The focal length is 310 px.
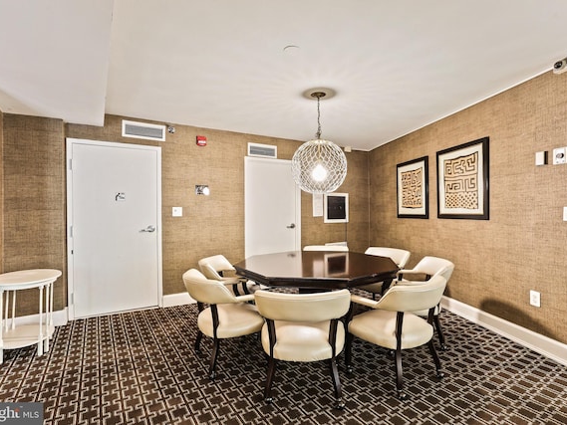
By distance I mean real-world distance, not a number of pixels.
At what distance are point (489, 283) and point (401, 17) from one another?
2834mm

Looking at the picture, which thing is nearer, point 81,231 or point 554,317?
point 554,317

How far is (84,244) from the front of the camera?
373 centimetres

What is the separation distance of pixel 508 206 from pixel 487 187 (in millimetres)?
320

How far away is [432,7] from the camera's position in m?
1.85

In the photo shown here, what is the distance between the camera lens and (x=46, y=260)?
3.45 m

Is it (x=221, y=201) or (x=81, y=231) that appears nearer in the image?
(x=81, y=231)

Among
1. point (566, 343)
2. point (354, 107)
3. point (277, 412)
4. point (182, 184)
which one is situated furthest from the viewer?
point (182, 184)

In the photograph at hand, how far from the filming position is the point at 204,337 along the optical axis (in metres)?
3.13

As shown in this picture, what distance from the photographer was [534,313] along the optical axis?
9.11 ft

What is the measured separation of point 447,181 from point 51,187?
4.65 meters

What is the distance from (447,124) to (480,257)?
5.53 feet

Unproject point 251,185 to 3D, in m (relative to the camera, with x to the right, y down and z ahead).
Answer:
(-0.48, -0.41, 4.73)

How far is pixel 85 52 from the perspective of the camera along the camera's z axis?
2031 millimetres

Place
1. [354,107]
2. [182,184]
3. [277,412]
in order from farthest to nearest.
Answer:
1. [182,184]
2. [354,107]
3. [277,412]

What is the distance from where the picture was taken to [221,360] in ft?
8.68

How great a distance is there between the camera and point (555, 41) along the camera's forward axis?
2200mm

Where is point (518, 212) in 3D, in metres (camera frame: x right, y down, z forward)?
(2.29, 0.00, 2.92)

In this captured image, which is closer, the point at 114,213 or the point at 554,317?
the point at 554,317

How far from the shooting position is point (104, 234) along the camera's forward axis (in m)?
3.81

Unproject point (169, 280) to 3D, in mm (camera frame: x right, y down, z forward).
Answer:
(-1520, 911, 4188)

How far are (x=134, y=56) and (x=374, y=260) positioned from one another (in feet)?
9.22

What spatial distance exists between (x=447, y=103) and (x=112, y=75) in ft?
11.3
